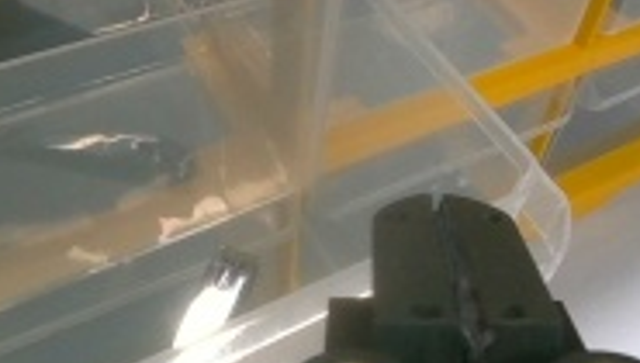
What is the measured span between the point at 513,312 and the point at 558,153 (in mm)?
276

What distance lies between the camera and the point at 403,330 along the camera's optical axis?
0.082m

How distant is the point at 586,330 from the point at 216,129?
212mm

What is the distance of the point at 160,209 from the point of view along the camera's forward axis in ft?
0.714

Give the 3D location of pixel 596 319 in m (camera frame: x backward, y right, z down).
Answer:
(-0.339, 0.129, 0.064)

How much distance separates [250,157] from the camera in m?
0.224

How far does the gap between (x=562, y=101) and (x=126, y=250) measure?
17.1 cm

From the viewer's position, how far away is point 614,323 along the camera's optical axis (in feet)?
1.111

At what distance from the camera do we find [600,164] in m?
0.370

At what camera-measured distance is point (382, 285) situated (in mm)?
89

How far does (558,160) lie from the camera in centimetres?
35.0

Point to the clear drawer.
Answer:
[64, 267]

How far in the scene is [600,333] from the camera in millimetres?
334

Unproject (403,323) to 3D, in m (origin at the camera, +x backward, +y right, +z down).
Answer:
(-0.082, 0.009, 0.016)
